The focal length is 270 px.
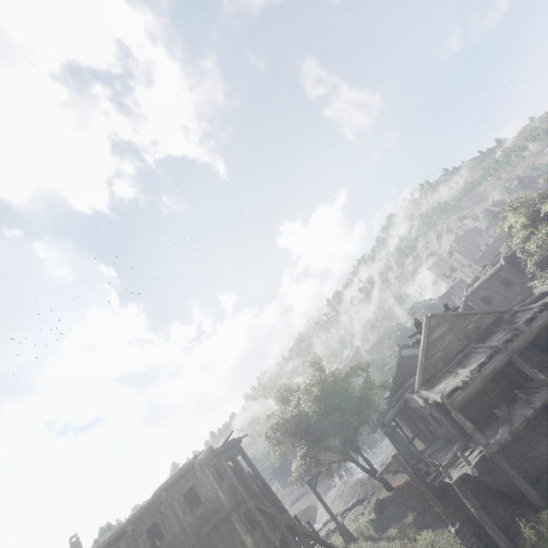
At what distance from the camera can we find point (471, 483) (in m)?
16.2

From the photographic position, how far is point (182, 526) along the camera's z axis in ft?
45.2

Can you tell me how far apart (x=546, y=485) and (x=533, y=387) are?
4440 mm

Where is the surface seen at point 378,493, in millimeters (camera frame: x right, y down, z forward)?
(10180, 21317, 26594)

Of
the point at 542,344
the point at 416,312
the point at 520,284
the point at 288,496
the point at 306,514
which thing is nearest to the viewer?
the point at 542,344

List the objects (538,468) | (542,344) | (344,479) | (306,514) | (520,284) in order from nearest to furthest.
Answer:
(538,468) < (542,344) < (520,284) < (306,514) < (344,479)

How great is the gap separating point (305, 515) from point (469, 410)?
132 ft

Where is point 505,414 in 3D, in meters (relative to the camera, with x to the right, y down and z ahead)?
(12.12, 7.37, 14.34)

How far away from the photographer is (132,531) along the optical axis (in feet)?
46.1

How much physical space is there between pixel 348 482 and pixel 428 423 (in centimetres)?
1912

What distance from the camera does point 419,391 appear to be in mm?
16938

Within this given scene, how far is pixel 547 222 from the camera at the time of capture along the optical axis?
2252 cm

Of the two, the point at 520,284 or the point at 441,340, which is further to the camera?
the point at 520,284

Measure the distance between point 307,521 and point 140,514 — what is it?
13337 mm

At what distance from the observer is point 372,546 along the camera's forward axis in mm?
17922

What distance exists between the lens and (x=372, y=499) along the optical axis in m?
26.5

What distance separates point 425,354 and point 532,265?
13.9 meters

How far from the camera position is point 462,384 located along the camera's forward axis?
48.8ft

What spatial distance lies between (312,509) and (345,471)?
966cm

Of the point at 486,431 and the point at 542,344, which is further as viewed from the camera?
the point at 542,344

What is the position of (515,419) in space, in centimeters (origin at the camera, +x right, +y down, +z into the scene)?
(1197, 725, 1361)

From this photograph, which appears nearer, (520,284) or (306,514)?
(520,284)

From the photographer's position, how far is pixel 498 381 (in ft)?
53.1
